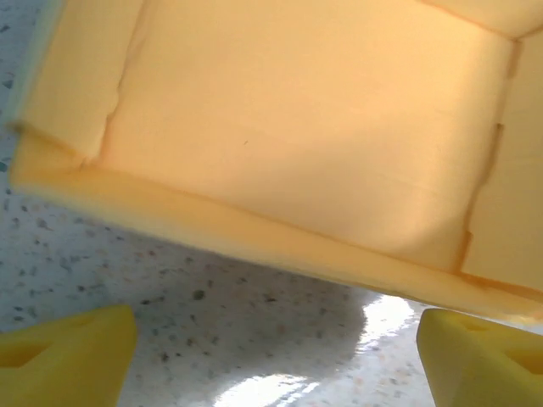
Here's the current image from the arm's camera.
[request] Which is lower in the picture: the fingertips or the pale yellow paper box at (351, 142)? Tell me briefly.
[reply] The fingertips are lower in the picture.
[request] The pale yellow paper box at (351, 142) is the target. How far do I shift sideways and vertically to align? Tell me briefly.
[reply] I'd say 1.1 in to the right and 1.5 in up.
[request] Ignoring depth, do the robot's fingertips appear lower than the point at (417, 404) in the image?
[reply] No.
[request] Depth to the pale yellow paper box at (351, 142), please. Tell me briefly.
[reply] Depth: 4.8 in.
